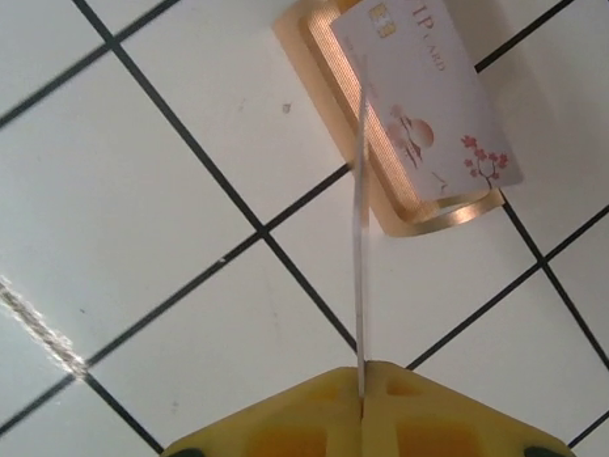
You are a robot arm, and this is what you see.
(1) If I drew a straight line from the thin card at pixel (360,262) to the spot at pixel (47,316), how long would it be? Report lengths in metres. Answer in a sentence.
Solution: The spot at pixel (47,316) lies at a distance from the thin card at pixel (360,262) of about 0.138 m.
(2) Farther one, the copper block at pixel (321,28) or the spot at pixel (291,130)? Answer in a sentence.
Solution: In this photo, of the copper block at pixel (321,28) and the spot at pixel (291,130), the more distant one is the spot at pixel (291,130).
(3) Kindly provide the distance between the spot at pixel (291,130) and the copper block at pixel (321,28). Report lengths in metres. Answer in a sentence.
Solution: The copper block at pixel (321,28) lies at a distance from the spot at pixel (291,130) of about 0.049 m.
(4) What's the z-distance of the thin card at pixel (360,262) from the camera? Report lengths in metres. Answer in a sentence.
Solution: Looking through the camera, the thin card at pixel (360,262) is about 0.243 m away.
